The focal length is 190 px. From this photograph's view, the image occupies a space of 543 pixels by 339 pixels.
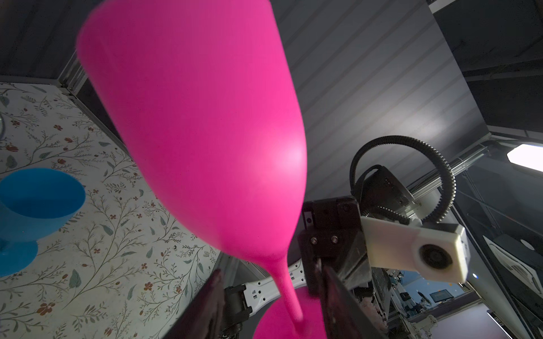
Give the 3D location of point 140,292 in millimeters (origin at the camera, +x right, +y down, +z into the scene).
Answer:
(-296, 261, 431)

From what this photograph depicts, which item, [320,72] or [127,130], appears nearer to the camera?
[127,130]

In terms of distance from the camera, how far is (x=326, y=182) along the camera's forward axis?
685mm

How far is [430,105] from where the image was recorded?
58.2 centimetres

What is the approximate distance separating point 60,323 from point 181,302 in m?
0.222

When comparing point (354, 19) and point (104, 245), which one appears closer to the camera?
point (104, 245)

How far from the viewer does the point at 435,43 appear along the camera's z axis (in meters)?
0.531

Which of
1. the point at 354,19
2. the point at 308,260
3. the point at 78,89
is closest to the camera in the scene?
the point at 308,260

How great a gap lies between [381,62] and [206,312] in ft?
2.256

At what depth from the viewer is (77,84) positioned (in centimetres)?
63.4

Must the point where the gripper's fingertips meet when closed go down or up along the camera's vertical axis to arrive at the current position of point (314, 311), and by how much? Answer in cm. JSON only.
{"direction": "down", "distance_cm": 3.7}

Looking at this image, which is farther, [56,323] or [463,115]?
[463,115]

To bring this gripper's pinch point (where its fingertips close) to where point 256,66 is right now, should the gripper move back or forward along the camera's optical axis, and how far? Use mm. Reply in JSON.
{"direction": "back", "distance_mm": 35}

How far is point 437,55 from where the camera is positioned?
539mm

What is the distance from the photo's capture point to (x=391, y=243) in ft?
0.598

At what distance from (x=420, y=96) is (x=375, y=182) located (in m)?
0.499

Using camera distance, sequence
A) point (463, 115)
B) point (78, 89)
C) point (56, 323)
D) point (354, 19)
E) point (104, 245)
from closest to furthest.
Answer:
point (56, 323), point (104, 245), point (354, 19), point (463, 115), point (78, 89)

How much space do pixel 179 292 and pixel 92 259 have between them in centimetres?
20.8

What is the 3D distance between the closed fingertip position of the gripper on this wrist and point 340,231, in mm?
116

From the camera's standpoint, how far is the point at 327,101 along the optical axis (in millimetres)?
600

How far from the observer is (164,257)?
520 millimetres

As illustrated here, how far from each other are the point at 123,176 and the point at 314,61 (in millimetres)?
654

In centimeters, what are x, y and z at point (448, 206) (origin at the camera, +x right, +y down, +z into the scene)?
(16.3, 3.2, 17.4)

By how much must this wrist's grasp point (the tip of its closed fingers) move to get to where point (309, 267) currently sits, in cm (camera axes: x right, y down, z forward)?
(3.3, 2.8, 6.7)

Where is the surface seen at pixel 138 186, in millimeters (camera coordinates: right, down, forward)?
(-410, 48, 588)

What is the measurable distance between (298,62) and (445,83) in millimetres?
436

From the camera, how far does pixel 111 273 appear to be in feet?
1.345
